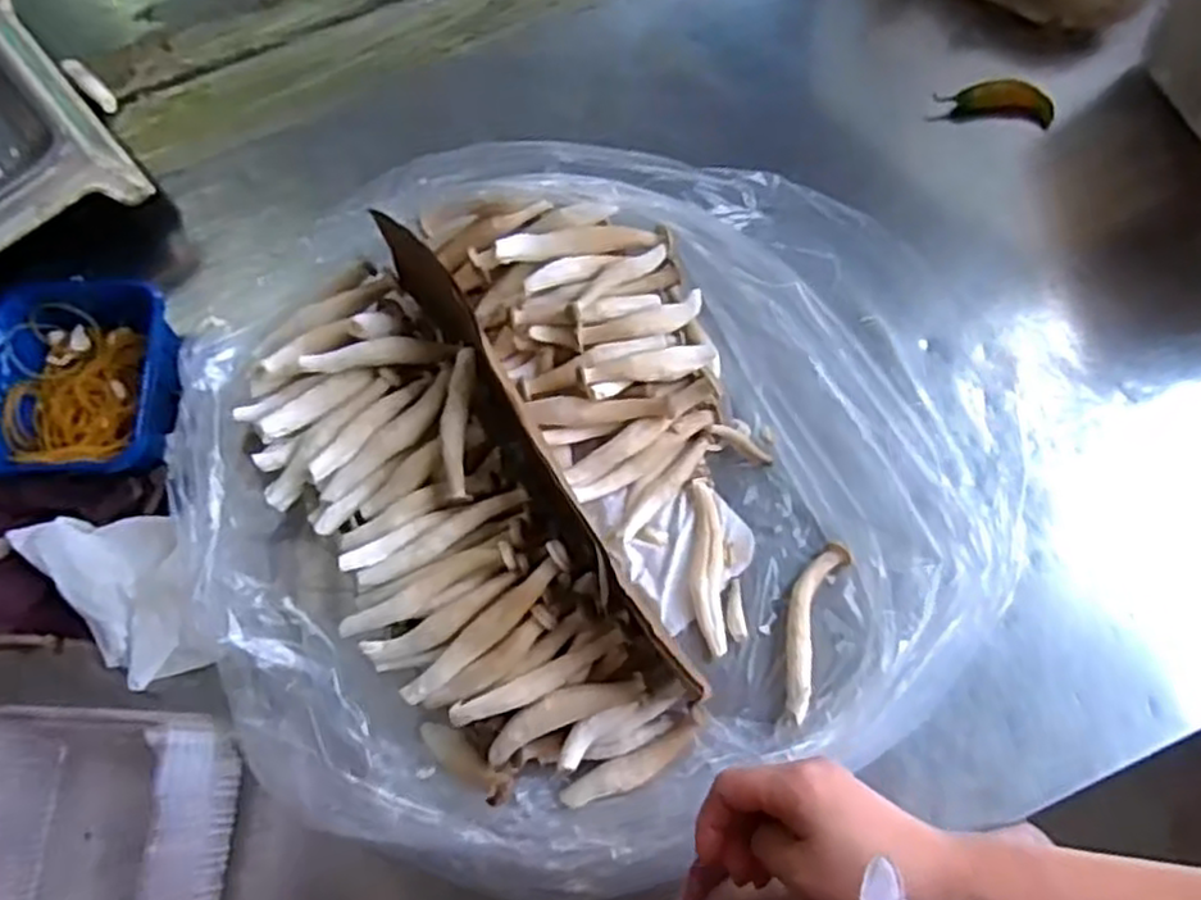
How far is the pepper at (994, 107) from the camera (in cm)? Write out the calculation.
Edges: (937, 98), (1055, 108)
Real size: about 9.5 cm
Apparent size = sqrt((1055 - 937)^2 + (108 - 98)^2) = 118 px
Focal length: about 890 px
Depth = focal length * real size / apparent size = 890 * 9.5 / 118 = 71.7 cm
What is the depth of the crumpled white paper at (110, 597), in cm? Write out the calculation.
Edges: (91, 526), (135, 691)
Real size: about 11.6 cm
Apparent size = sqrt((135 - 91)^2 + (691 - 526)^2) = 171 px
Depth = focal length * real size / apparent size = 890 * 11.6 / 171 = 60.4 cm
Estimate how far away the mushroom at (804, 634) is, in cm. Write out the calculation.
Edges: (838, 544), (789, 720)
Real size: about 12.3 cm
Apparent size = sqrt((838 - 789)^2 + (720 - 544)^2) = 183 px
Depth = focal length * real size / apparent size = 890 * 12.3 / 183 = 59.8 cm
